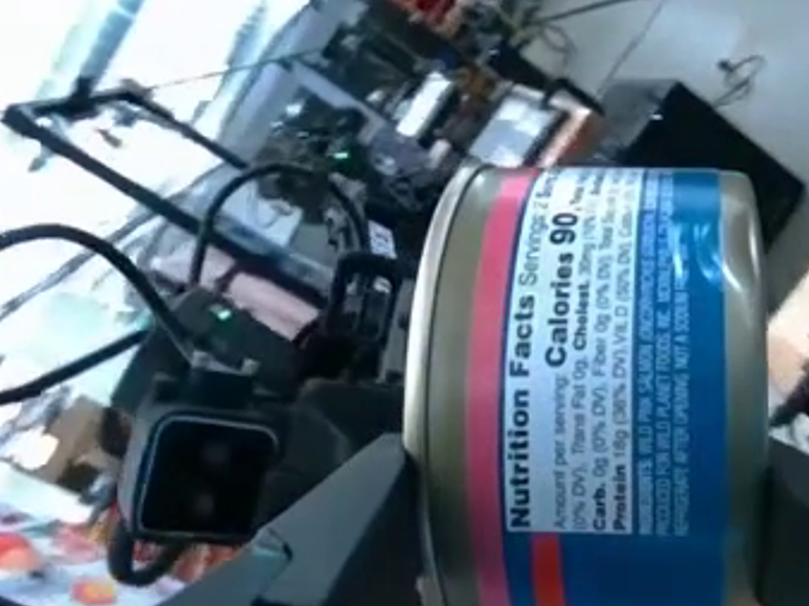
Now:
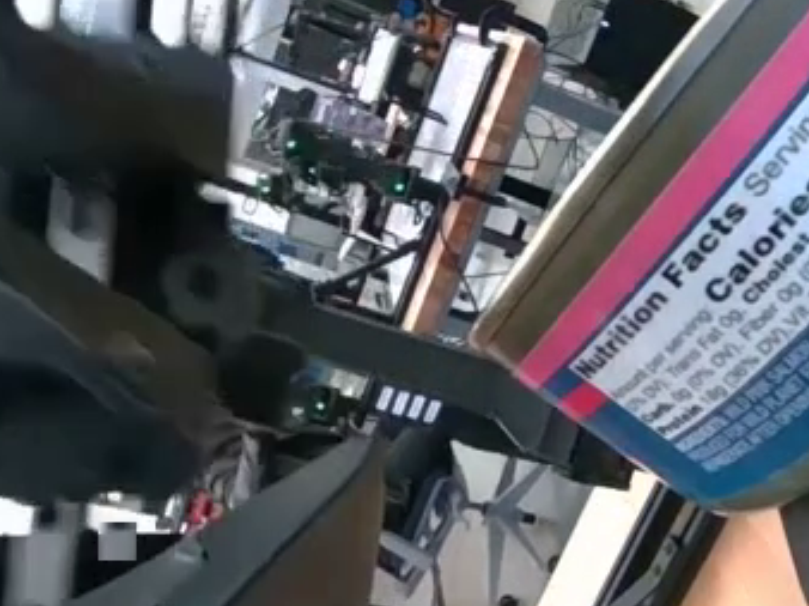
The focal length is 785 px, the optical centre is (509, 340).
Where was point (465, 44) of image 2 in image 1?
[518, 105]
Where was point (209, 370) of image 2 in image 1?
moved
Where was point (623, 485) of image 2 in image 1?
hidden
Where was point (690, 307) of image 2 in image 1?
moved
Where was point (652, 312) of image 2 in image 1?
moved
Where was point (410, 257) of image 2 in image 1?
hidden
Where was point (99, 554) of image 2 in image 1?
hidden
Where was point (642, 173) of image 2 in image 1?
moved
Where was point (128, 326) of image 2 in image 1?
moved
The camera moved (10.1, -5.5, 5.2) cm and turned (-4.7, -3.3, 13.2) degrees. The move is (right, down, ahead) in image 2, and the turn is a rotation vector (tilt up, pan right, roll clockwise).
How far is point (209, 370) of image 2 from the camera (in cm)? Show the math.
In image 1: it moved, so can't triangulate
Estimated depth: about 15.5 cm
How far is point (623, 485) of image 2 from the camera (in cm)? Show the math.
In image 1: hidden, so can't triangulate
Estimated depth: about 51.6 cm
